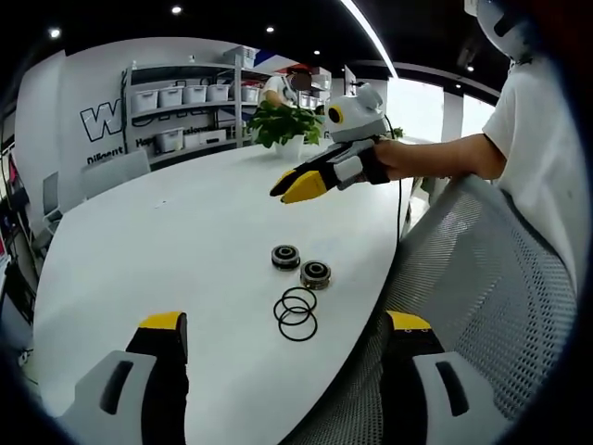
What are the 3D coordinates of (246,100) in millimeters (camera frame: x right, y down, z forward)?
(-647, -1801, 2354)

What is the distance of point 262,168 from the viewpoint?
787 mm

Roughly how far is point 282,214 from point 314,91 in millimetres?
4703

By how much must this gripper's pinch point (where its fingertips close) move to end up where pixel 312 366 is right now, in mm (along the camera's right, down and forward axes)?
(17, 83, 45)

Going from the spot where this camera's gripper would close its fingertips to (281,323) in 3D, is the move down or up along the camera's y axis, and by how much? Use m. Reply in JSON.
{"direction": "down", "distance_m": 0.053}

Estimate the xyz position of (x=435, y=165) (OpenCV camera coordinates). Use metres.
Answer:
(0.224, -0.095, 0.237)

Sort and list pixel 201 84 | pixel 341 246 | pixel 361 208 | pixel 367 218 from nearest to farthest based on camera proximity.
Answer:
pixel 341 246, pixel 367 218, pixel 361 208, pixel 201 84

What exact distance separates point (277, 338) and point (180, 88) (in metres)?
2.426

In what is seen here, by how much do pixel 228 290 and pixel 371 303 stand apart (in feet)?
0.626

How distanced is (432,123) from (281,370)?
5.968 meters

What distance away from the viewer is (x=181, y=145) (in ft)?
6.474

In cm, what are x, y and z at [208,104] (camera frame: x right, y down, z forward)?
(-99.5, -144.2, 184.7)

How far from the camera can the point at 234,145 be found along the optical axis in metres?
2.765

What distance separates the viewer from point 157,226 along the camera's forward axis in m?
0.380

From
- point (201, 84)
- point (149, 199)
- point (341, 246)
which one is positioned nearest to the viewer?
point (341, 246)

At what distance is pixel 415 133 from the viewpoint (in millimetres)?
4131

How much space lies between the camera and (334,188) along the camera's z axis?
58.1 centimetres

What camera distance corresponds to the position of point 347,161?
0.209 metres

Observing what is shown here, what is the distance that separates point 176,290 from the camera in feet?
0.771

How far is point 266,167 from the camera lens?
799 millimetres

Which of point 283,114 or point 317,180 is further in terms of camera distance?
point 283,114

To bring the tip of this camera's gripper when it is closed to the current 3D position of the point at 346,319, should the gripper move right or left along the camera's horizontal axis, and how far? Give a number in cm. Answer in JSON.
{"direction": "right", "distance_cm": 6.2}

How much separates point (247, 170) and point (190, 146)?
6.175ft

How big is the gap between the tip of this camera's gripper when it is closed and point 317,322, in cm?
11.0

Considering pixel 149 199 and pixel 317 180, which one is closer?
pixel 317 180

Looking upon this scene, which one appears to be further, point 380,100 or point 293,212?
point 293,212
